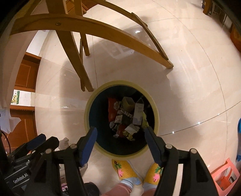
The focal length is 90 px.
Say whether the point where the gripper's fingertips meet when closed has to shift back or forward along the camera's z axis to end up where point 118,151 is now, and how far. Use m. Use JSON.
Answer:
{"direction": "forward", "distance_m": 0.144}

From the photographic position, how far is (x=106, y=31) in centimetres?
15.4

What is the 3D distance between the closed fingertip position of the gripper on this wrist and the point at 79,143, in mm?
65

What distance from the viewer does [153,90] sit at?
1.457 ft

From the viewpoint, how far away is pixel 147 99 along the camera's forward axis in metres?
0.224

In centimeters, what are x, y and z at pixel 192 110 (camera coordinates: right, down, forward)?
(36.0, 3.4, 35.9)

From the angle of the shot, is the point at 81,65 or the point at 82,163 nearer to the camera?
the point at 82,163

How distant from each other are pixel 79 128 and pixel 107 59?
537 millimetres

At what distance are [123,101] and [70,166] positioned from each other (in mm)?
360

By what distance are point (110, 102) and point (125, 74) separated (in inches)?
9.23

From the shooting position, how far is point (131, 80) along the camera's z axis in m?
0.493

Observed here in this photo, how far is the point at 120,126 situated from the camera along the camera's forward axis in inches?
13.78

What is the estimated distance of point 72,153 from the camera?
0.065 meters

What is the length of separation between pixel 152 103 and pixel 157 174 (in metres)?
0.395

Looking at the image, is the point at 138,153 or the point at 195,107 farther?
the point at 195,107

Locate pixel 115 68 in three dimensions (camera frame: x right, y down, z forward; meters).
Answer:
(-0.033, -0.213, 0.533)

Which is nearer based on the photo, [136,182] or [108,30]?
[108,30]

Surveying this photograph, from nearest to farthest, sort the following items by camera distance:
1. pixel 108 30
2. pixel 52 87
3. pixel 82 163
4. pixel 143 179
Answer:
pixel 82 163 → pixel 108 30 → pixel 143 179 → pixel 52 87

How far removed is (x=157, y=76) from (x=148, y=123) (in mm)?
265

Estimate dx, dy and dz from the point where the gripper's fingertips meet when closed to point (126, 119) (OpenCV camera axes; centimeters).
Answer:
(2.2, 2.4, 23.2)

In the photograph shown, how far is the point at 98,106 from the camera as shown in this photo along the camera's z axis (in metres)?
0.318

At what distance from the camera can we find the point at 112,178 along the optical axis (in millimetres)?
497

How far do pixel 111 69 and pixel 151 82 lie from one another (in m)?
0.259

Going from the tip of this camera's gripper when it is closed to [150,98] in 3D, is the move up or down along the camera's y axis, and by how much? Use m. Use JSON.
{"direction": "up", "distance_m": 0.051}

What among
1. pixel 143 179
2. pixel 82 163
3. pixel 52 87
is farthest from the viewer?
pixel 52 87

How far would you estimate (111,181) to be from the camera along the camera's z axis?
0.497 meters

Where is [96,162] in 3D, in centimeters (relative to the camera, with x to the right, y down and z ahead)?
(-17.7, 42.2, 55.2)
